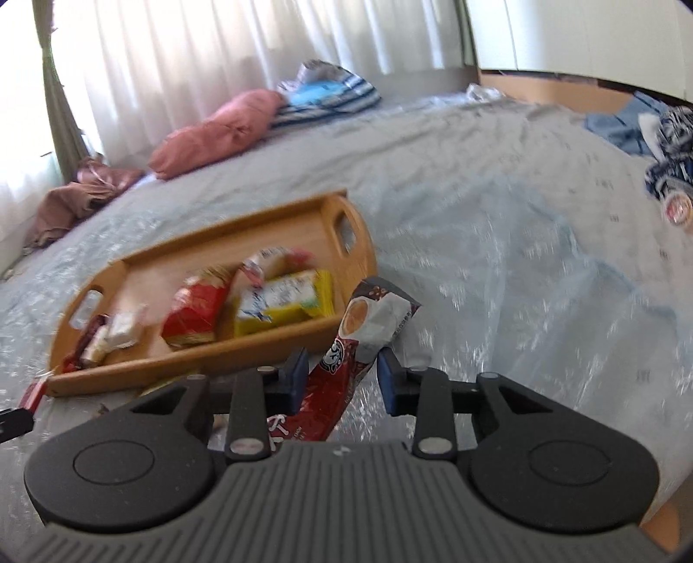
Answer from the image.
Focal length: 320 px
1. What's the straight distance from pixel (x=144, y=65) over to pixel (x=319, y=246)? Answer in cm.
approximately 170.3 cm
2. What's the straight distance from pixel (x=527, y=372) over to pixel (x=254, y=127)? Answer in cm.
approximately 109.6 cm
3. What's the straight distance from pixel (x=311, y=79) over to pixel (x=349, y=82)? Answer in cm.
approximately 16.4 cm
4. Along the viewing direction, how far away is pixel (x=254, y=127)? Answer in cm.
approximately 100.1 cm
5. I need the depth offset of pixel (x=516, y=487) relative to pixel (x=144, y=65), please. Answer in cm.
approximately -113.6 cm
